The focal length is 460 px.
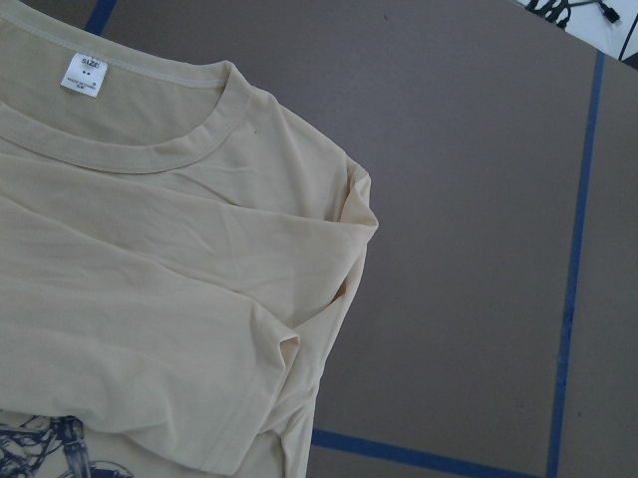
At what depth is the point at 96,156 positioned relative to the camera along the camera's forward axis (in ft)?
0.931

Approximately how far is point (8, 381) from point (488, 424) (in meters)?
0.306

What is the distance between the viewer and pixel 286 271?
1.010 ft

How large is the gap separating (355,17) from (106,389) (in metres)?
0.315

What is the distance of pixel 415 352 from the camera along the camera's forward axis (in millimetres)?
326

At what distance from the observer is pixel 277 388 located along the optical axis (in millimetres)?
292

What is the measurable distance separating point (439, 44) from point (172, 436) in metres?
0.352

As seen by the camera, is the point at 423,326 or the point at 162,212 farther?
the point at 423,326

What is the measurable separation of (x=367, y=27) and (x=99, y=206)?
0.790 ft

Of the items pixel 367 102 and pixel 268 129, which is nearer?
pixel 268 129

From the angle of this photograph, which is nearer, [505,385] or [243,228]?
[243,228]

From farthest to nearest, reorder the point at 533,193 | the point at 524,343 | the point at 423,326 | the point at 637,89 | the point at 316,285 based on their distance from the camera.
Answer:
the point at 637,89
the point at 533,193
the point at 524,343
the point at 423,326
the point at 316,285

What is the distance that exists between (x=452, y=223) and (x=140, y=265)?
0.225 m

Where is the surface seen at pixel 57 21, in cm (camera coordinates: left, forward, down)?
(16.5, 29.0, -13.9)

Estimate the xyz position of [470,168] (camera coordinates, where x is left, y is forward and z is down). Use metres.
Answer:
(-0.120, 0.370, -0.058)

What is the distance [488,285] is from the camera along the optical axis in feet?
1.167

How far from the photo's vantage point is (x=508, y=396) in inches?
13.51

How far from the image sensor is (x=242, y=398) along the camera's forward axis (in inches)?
11.17

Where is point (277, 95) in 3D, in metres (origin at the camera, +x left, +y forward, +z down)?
(0.030, 0.330, -0.104)

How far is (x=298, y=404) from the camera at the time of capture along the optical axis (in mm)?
294

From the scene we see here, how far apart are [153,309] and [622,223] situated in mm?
398

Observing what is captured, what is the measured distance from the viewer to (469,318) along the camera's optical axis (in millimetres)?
345

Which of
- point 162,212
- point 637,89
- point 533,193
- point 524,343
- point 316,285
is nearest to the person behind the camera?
point 162,212
